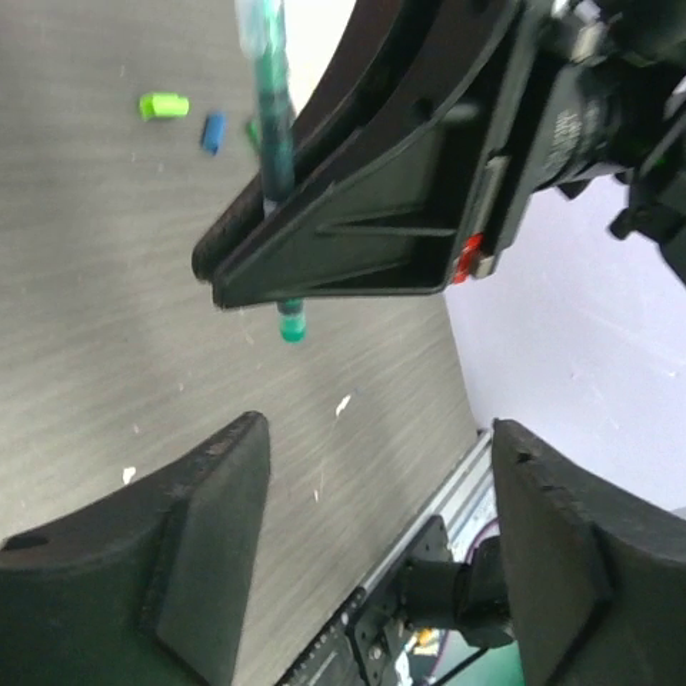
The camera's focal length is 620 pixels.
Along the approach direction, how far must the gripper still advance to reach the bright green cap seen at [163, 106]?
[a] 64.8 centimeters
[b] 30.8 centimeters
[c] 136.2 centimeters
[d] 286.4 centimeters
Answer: [b]
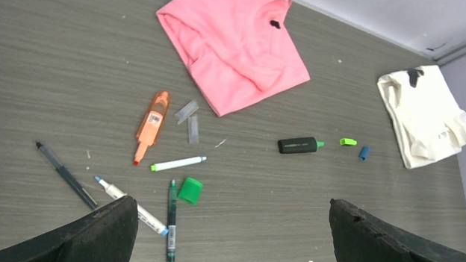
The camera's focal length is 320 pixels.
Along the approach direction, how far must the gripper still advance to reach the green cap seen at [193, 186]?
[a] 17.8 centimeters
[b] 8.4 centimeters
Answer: [a]
